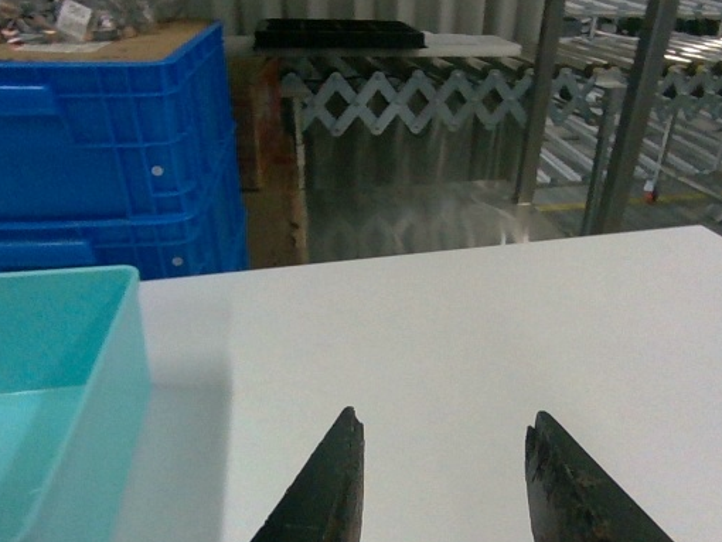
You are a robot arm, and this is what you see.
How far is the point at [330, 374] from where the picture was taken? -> About 46.8 cm from the camera.
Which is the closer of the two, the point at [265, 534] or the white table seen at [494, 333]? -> The point at [265, 534] is closer.
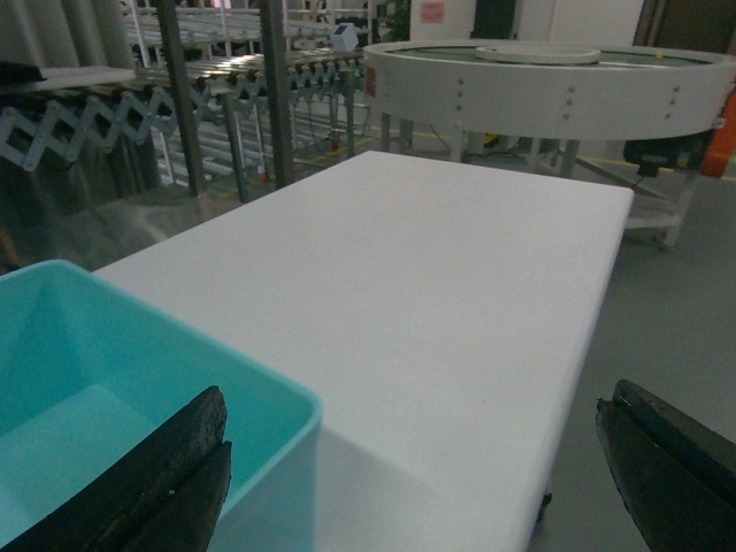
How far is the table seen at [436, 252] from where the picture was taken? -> About 55.8 cm from the camera.
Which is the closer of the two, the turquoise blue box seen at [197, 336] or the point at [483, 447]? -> The turquoise blue box seen at [197, 336] is closer.
